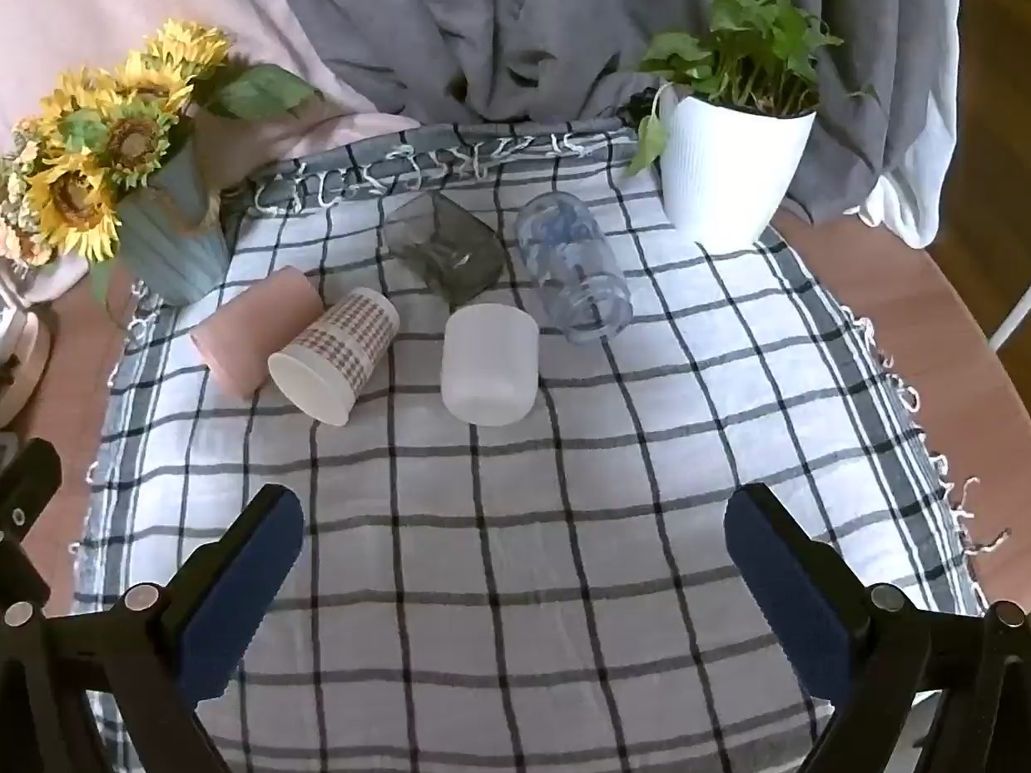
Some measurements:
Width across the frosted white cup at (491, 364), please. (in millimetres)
I'd estimate 65 mm.

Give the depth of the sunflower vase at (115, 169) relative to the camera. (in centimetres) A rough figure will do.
Its depth is about 28 cm.

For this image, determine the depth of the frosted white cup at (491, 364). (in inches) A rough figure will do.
It's roughly 13 in from the lens.

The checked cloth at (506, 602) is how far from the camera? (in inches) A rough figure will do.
Looks like 11 in.

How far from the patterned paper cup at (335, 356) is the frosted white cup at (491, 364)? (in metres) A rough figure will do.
Just about 0.11 m.

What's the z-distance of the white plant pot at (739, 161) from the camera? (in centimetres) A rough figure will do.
The camera is 36 cm from the white plant pot at (739, 161).

